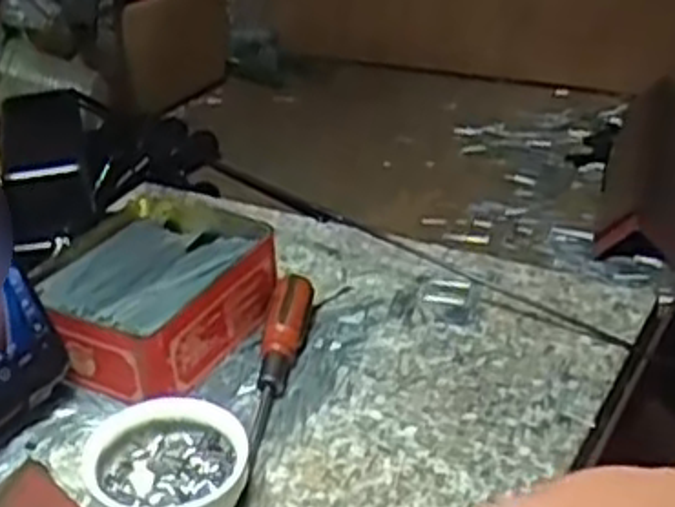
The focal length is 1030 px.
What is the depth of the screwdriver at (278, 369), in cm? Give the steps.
Edges: (298, 274), (251, 468)
Physical span across the view ≈ 9.8 cm
Apparent span = √((298 - 251)² + (468 - 274)²) = 200 px
Depth = focal length × physical span / apparent span = 1030 × 9.8 / 200 = 50.5 cm
